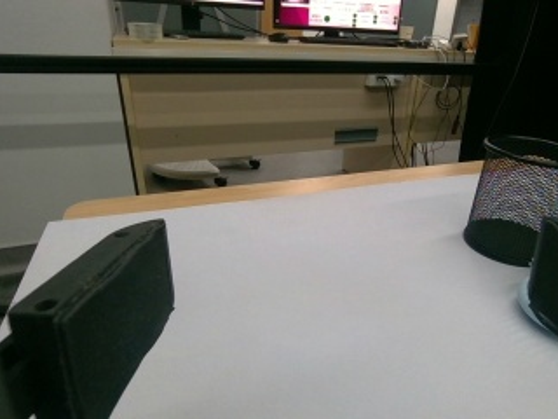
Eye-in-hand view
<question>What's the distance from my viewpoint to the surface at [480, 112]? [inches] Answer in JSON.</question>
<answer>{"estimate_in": 57.7}</answer>
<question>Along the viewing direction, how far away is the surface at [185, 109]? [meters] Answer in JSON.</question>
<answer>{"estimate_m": 1.395}</answer>
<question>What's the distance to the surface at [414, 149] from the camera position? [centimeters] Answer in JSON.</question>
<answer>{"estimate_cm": 177.5}</answer>
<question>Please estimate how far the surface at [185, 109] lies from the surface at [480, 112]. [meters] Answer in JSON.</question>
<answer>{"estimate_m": 1.152}</answer>
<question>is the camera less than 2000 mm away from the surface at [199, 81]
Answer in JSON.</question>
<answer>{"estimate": true}</answer>
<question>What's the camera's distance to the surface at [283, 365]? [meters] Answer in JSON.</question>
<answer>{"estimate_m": 0.227}</answer>
